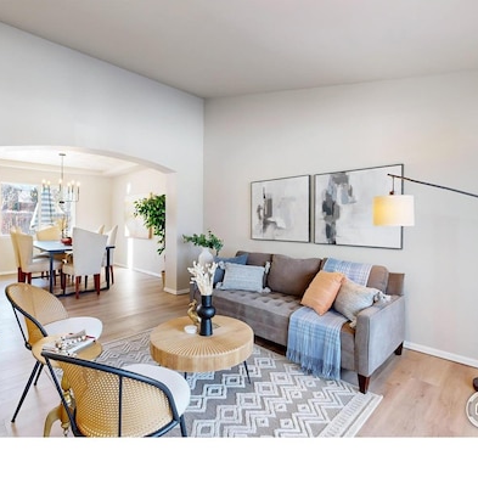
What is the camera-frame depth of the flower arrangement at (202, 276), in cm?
226.0
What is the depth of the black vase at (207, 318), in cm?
227.1
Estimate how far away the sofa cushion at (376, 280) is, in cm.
307.4
